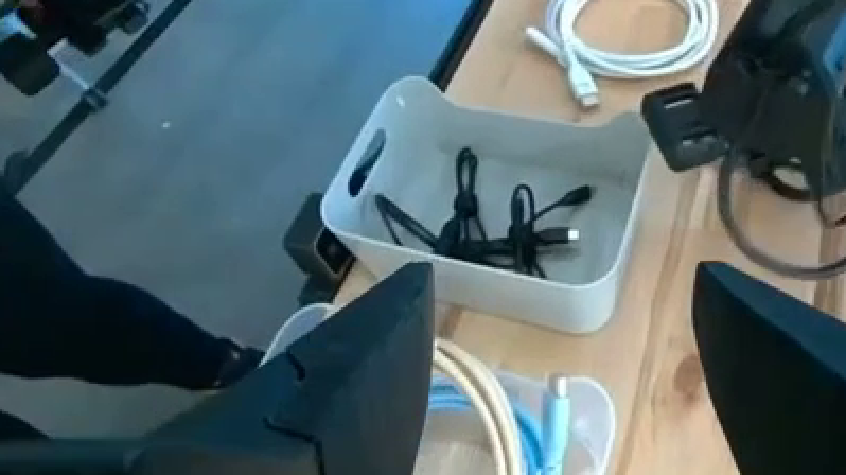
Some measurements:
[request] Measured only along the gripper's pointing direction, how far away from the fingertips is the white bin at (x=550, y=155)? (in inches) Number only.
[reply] 15.6
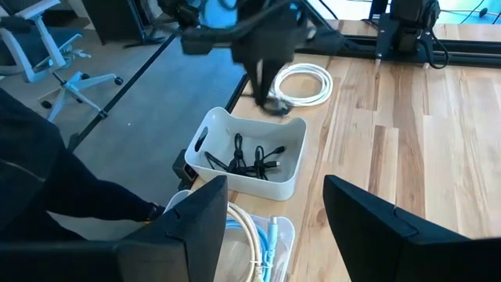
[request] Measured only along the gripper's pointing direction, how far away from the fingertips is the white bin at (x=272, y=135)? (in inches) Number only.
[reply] 15.5
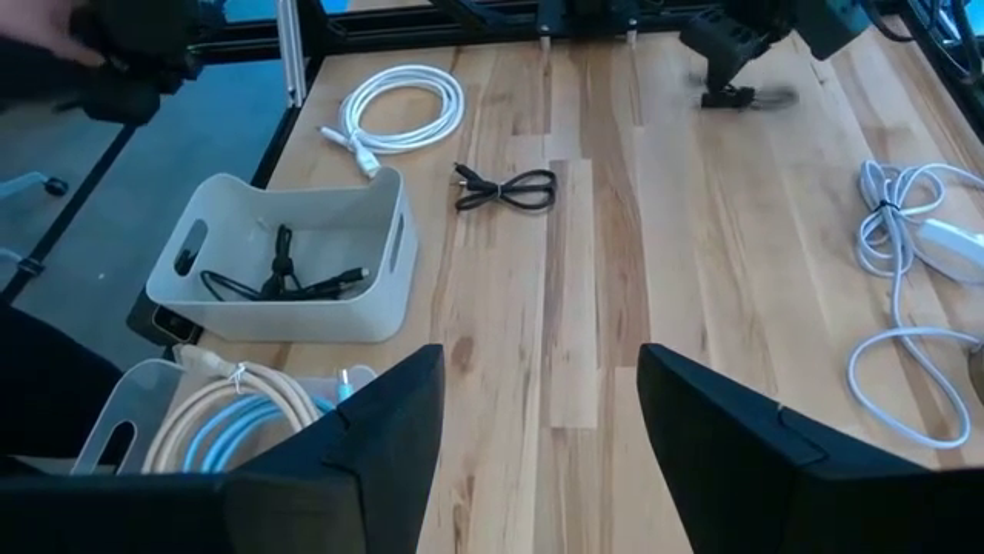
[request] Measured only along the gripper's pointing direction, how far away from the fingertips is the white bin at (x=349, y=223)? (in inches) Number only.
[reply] 15.2
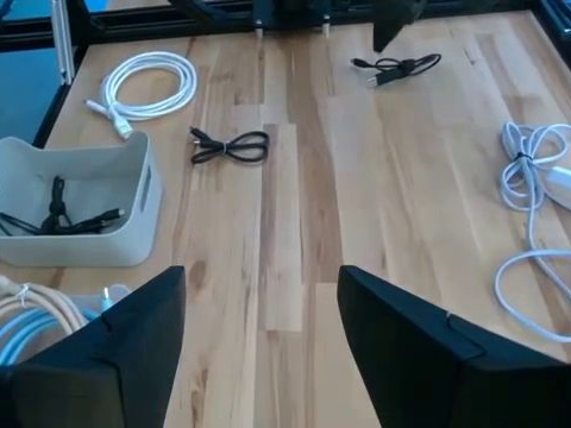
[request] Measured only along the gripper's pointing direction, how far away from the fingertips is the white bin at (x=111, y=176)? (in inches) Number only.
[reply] 15.1
